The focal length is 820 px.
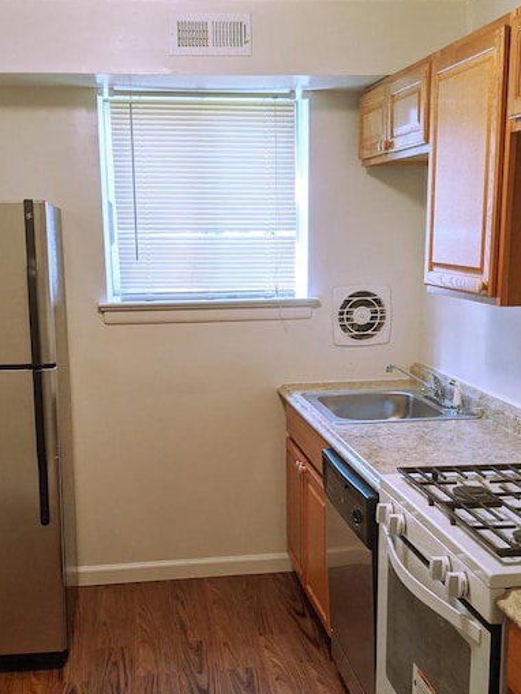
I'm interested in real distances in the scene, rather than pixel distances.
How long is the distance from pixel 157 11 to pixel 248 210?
889mm

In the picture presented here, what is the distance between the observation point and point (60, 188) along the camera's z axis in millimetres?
3417

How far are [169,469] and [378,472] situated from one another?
5.12ft

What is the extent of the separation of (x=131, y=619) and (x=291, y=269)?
167 cm

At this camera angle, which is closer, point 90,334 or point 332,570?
point 332,570

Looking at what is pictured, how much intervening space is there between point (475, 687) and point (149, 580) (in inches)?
90.5

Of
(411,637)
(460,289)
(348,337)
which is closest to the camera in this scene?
(411,637)

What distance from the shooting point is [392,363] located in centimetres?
375

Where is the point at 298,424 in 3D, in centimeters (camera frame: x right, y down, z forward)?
(15, 32, 333)

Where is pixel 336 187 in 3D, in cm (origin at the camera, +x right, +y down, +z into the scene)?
(33, -69, 362)

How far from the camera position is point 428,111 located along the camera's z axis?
9.04 feet

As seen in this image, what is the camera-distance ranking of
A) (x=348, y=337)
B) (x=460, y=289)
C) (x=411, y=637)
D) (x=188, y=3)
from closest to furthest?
(x=411, y=637)
(x=460, y=289)
(x=188, y=3)
(x=348, y=337)

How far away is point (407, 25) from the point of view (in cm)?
319

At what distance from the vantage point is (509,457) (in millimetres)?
2441

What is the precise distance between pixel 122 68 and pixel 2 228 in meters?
0.80

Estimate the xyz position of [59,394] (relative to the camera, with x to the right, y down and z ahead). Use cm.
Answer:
(-77, 18, 311)

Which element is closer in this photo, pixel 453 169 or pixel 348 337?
pixel 453 169

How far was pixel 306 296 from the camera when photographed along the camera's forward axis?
144 inches

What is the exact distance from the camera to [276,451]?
3.70 metres

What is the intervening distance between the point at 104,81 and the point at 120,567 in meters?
2.07

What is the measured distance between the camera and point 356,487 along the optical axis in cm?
238

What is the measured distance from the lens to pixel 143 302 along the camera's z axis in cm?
355

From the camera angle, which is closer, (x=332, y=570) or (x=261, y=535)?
(x=332, y=570)
